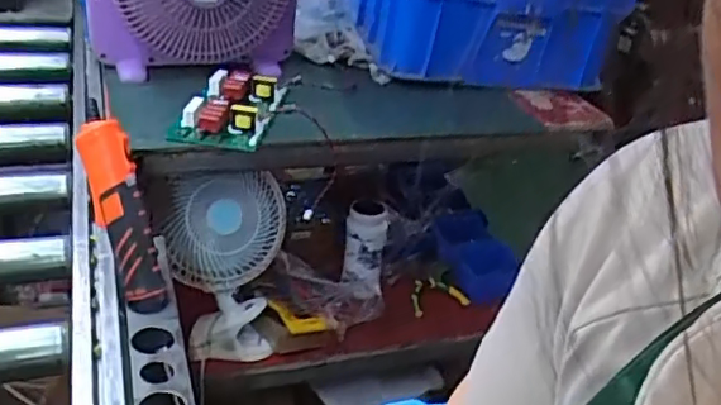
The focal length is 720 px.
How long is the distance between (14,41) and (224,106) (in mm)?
530

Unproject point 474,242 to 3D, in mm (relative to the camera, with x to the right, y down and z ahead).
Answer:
(229, 80, 1440)

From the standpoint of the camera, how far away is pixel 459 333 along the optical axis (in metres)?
1.249

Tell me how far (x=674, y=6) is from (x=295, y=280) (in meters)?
0.796

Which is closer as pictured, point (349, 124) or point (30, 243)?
point (30, 243)

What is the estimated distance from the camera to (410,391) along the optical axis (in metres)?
1.383

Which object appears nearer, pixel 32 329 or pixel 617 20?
pixel 32 329

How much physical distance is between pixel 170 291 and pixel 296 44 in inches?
23.72

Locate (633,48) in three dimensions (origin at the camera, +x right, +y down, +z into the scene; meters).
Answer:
(0.477, -0.269, 1.259)

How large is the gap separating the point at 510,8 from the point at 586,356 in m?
0.946

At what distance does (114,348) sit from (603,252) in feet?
1.581

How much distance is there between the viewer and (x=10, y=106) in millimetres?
1077

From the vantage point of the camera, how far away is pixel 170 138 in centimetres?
91.6

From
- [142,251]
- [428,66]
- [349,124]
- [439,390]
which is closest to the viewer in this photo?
[142,251]

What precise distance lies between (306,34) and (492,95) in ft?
1.088

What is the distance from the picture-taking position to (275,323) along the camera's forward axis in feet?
3.752

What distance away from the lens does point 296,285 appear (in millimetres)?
1236

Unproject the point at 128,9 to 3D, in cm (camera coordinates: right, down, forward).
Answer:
(-31.1, -25.8, 96.2)

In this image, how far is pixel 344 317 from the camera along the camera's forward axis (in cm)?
118.1

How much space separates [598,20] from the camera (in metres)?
1.194

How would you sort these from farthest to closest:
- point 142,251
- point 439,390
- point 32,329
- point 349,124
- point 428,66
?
1. point 439,390
2. point 428,66
3. point 349,124
4. point 142,251
5. point 32,329

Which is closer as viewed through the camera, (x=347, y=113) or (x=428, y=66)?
(x=347, y=113)

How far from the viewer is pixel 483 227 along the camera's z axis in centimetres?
150.5
